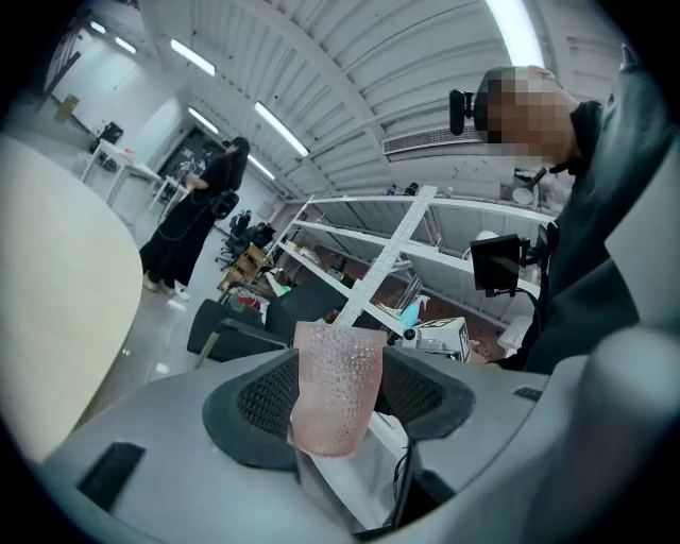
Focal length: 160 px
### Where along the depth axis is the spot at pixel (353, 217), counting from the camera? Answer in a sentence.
The distance from the camera to the spot at pixel (353, 217) is 2.14 m.

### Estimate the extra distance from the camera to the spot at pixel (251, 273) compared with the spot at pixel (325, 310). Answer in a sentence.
Behind the spot at pixel (325, 310), at a greater camera distance, sits the spot at pixel (251, 273), by 1.47 m.

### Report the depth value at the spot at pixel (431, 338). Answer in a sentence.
In camera coordinates, the spot at pixel (431, 338) has a depth of 0.20 m.

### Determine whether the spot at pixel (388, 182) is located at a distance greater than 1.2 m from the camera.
Yes.

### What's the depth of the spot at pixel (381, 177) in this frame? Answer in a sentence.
Measured from the camera, the spot at pixel (381, 177) is 2.55 m away.

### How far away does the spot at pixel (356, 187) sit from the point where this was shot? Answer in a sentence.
From the lens, the spot at pixel (356, 187) is about 3.27 m away.

